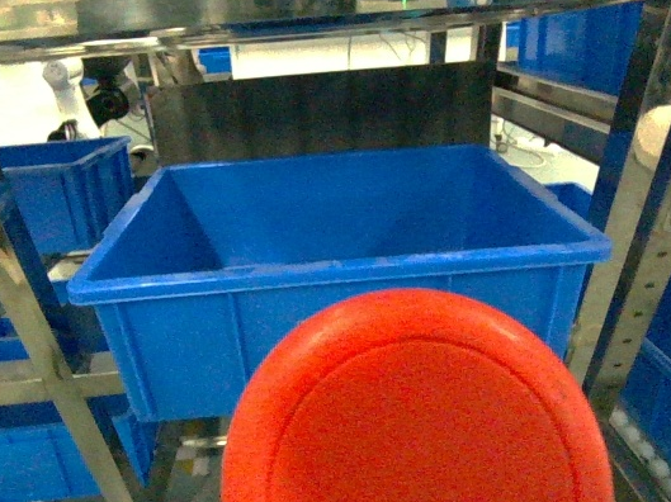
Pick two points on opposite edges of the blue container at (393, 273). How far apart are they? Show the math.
Actual size ≈ 44.6 cm
Edge pixels: (72, 301), (607, 255)
Size in pixels = √((607 − 72)² + (301 − 255)²) = 537 px
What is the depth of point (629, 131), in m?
0.502
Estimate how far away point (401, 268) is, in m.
0.418
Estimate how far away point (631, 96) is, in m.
0.495
